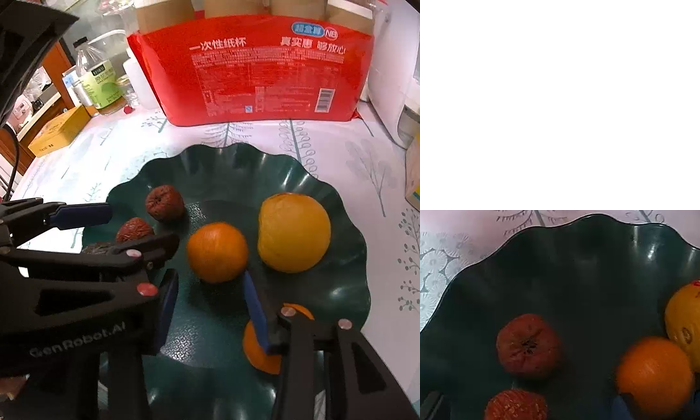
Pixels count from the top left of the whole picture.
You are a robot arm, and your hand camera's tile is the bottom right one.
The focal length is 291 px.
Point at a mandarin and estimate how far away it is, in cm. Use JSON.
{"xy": [654, 377], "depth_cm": 12.2}
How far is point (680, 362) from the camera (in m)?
0.124
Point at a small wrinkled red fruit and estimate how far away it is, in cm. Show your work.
Position in the image: (515, 419)
Opposite edges: (483, 419), (547, 419)
Span in the image = 547 - 483 = 64 px
Real span: about 2.8 cm
Depth = focal length * real span / span in the image = 291 * 2.8 / 64 = 12.7 cm
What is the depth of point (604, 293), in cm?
16.7
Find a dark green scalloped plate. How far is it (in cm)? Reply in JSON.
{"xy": [576, 230], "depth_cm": 16.6}
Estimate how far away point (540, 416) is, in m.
0.120
